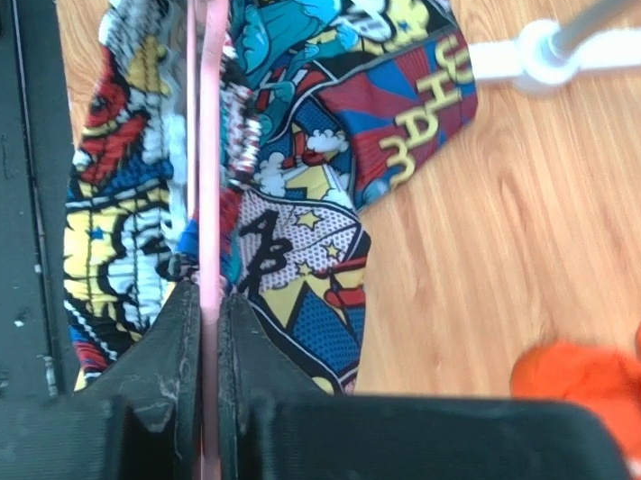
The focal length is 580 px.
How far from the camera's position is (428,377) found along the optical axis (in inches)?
19.07

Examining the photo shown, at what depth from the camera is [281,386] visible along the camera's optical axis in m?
0.08

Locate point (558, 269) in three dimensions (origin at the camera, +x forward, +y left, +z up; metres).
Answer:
(0.529, -0.196, -0.025)

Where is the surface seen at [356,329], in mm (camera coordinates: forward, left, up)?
(403, -22, -60)

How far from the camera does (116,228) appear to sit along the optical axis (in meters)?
0.24

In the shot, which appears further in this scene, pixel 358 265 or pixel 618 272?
pixel 618 272

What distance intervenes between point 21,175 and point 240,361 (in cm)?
42.1

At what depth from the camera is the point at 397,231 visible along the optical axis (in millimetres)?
503

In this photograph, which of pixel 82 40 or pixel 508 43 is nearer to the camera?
pixel 82 40

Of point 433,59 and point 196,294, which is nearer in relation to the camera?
point 196,294

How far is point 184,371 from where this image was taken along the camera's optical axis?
8.8cm

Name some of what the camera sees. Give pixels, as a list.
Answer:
- hanger (207, 118)

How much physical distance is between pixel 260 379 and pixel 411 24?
1.597 ft

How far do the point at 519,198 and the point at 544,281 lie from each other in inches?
2.87

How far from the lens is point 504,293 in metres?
0.51

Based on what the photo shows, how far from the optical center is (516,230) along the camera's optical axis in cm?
52.8

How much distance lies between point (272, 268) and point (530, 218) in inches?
9.88

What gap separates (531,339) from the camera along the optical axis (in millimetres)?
511
